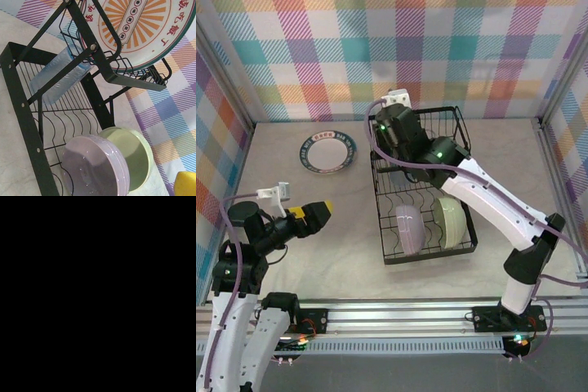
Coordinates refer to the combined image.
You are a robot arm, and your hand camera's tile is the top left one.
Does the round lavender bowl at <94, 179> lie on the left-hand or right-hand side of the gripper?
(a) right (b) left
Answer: a
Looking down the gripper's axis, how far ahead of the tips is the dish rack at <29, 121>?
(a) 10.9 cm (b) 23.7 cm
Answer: b
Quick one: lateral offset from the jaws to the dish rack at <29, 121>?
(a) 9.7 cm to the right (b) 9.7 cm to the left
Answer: b
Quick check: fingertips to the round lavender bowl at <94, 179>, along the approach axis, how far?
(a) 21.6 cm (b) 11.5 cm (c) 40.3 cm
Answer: a
